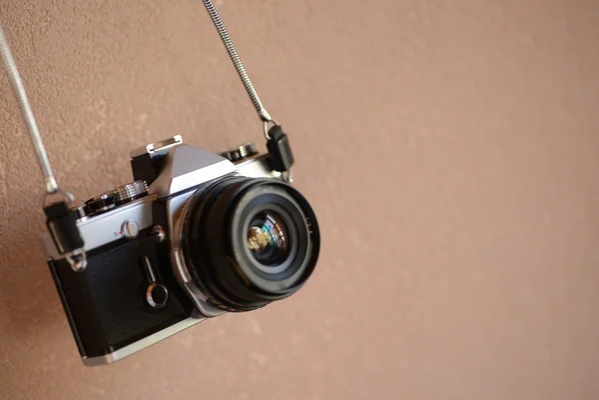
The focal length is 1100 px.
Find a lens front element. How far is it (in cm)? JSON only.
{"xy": [269, 238], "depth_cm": 55.8}
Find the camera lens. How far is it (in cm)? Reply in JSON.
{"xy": [249, 242], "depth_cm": 55.0}
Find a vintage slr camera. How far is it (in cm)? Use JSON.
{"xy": [184, 248], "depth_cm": 53.3}
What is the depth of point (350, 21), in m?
0.702
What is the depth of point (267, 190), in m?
0.536
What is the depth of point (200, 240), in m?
0.528
